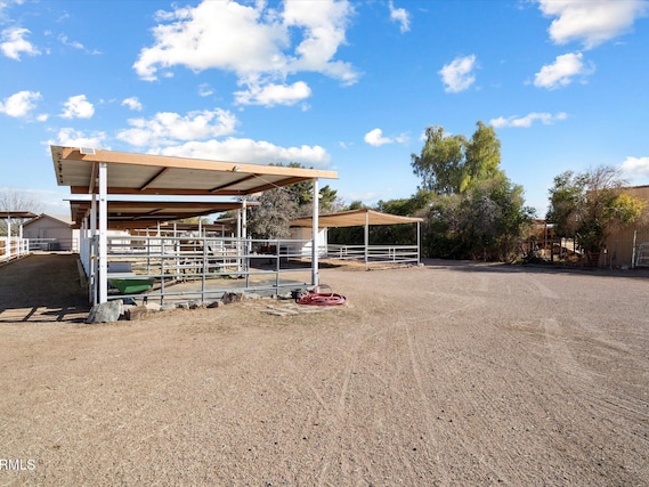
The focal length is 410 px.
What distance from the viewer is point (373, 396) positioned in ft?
12.4

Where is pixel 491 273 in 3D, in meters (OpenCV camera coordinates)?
(6.75, 1.20, 16.86)

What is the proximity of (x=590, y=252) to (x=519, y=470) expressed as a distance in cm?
2089

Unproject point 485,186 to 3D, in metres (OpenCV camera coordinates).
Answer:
(9.88, -3.51, 25.55)

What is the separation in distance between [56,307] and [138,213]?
8.67 meters

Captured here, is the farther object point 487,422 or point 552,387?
point 552,387

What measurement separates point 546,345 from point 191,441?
4871 mm

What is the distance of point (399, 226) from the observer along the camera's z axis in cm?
2819

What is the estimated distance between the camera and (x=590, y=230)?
19571mm

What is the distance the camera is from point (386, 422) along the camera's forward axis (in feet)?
10.7

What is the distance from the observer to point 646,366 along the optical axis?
15.7ft

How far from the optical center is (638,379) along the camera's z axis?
14.3 ft

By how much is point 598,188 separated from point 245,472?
2226 centimetres

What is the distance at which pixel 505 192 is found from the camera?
24.0 m

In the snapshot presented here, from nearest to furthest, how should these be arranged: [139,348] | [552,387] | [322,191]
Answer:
[552,387] < [139,348] < [322,191]

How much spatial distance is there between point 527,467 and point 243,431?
1.94 m

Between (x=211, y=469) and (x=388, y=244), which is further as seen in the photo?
(x=388, y=244)

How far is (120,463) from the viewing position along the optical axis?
2613mm

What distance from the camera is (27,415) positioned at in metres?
3.29

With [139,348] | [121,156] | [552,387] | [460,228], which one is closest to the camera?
[552,387]

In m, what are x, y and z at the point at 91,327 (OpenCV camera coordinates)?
(-3.66, 1.33, 6.44)

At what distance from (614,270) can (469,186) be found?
1776 cm

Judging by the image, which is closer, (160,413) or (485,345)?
(160,413)
